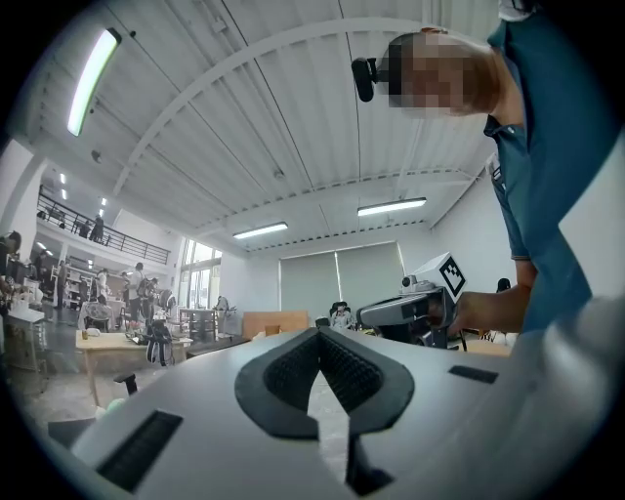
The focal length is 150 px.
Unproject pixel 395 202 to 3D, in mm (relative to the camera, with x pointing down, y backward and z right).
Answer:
(-748, -2050, 1252)

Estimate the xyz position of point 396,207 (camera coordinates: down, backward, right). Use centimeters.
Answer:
(-68.7, -210.0, 129.4)

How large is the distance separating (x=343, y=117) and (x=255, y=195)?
5.456 ft

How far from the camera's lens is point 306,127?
1.25 meters

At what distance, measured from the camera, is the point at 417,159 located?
162.1 centimetres

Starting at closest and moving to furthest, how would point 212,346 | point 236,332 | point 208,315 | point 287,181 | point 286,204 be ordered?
point 287,181 < point 286,204 < point 212,346 < point 208,315 < point 236,332

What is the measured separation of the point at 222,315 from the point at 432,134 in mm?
5916

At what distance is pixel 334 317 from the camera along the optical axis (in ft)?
9.80

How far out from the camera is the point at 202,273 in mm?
4735

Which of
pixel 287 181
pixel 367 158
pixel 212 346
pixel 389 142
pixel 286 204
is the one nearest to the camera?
pixel 389 142

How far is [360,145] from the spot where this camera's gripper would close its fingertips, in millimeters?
1975

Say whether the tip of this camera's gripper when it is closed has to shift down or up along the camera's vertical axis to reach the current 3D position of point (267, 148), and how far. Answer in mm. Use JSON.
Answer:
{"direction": "up", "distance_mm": 1225}

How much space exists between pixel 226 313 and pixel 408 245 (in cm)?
536.8

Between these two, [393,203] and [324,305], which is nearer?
[393,203]

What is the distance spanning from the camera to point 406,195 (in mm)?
2406

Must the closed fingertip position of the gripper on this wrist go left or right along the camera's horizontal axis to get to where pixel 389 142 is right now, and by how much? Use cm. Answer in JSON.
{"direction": "right", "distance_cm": 88.1}

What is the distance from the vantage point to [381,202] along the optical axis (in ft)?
8.62

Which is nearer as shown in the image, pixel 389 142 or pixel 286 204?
pixel 389 142

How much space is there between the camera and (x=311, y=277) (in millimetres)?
4070

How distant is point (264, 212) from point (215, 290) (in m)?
3.83

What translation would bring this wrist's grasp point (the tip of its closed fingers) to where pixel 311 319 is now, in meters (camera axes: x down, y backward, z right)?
(1.805, -3.651, -0.109)

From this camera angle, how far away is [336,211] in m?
2.88

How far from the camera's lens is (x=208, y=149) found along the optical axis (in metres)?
1.28

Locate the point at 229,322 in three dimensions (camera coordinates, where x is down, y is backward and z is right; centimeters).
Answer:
(222.1, -393.3, -261.8)

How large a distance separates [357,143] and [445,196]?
2381mm

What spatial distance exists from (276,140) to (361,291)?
3617 mm
